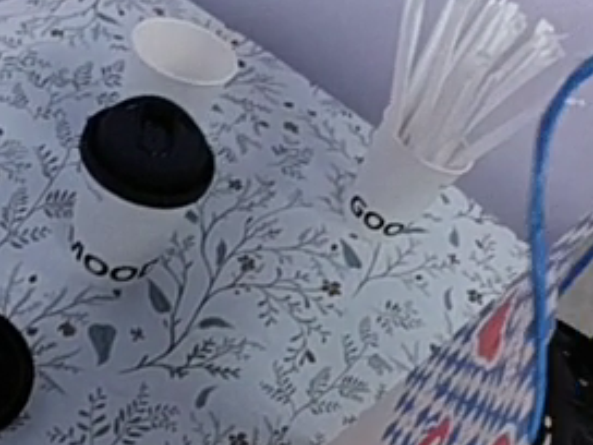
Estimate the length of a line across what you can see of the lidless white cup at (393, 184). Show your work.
Physical span ≈ 6.6 cm
Edges: (363, 164), (426, 207)
Span in pixels = sqrt((426 - 363)^2 + (207 - 164)^2) = 76 px
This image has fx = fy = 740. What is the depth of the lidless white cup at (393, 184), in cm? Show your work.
Depth = focal length * physical span / span in pixels = 740 * 6.6 / 76 = 64.3 cm
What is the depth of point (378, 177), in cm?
63.1
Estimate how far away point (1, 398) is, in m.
0.431
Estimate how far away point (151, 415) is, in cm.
47.8
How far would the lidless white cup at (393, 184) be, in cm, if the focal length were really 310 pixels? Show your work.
Depth = focal length * physical span / span in pixels = 310 * 6.6 / 76 = 26.9 cm
